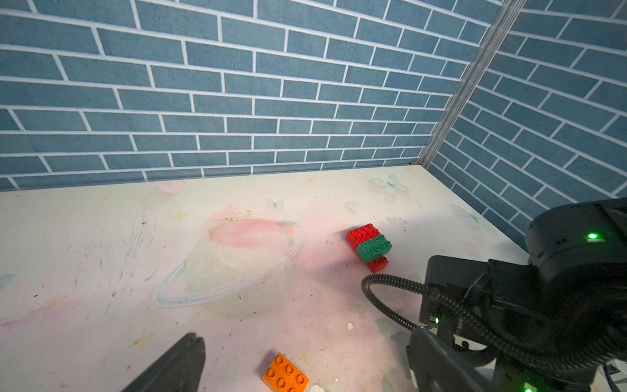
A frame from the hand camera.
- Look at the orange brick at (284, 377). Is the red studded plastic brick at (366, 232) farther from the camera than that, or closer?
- farther
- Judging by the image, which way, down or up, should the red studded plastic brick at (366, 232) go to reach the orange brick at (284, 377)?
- down
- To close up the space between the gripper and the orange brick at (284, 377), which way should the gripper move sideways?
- left
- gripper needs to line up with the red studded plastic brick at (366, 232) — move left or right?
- right
